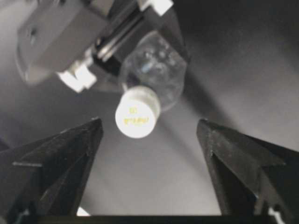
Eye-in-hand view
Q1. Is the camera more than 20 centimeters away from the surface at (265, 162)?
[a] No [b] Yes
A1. a

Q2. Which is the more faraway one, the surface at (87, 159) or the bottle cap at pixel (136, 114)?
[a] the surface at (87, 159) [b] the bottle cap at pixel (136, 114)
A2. b

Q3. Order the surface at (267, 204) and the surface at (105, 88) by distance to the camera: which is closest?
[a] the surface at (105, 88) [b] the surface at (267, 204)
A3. b

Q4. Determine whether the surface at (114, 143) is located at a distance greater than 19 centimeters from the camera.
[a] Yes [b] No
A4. a

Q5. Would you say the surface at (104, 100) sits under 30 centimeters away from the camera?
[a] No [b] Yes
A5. a

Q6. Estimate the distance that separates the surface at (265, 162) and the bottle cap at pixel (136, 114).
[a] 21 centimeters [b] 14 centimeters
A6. b

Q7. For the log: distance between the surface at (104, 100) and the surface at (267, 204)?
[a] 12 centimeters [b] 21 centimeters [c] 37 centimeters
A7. c

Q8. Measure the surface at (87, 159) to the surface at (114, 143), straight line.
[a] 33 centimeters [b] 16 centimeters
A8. a

